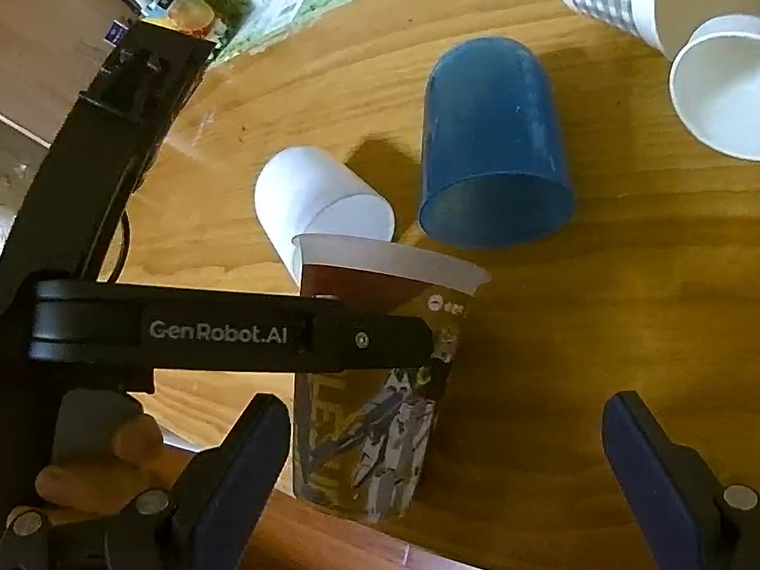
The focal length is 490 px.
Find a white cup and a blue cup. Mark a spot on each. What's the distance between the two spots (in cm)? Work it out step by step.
White cup: pixel (315, 193), depth ≈ 25.0 cm
Blue cup: pixel (492, 146), depth ≈ 20.0 cm
Difference across the image ≈ 9.0 cm
Depth difference = 25.0 − 20.0 = 5.0 cm
Straight-line distance = √(difference across the image² + depth difference²) = √(9.0² + 5.0²) = 10.3 cm
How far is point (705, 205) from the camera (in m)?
0.20
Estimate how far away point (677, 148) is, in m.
0.22
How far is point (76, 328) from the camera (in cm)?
8.5
